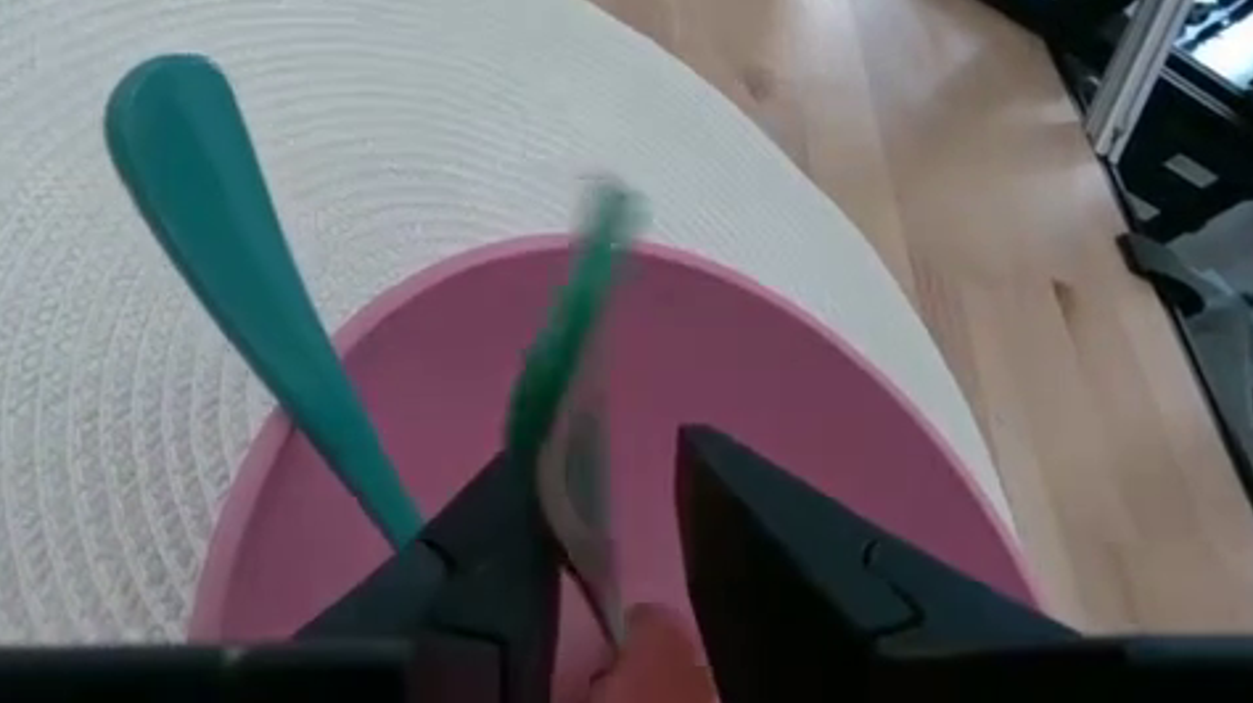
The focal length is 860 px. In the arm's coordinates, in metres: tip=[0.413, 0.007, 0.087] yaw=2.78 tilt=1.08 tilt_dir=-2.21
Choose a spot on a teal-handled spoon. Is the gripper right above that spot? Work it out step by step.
Teal-handled spoon: pixel (233, 255)
Spot straight below the gripper: (387, 640)
Gap right in the picture ≈ -0.050 m
Gap up in the picture ≈ 0.011 m
Picture right, in the arm's axes = (cos(yaw), sin(yaw)) = (cos(2.78), sin(2.78)) = (-0.935, 0.354)
Picture up, in the arm's axes = (-sin(yaw), cos(yaw)) = (-0.354, -0.935)
Move = gap right × picture right + gap up × picture up = -0.050 × (-0.935, 0.354) + 0.011 × (-0.354, -0.935) = (0.043, -0.028) m
Target = tip + move = (0.413, 0.007) + (0.043, -0.028) = (0.456, -0.021) m
Distance to move = √(0.043² + (-0.028)²) = 0.051 m
Lined up (within 0.02 m)? 0.051 ≥ 0.02, so no
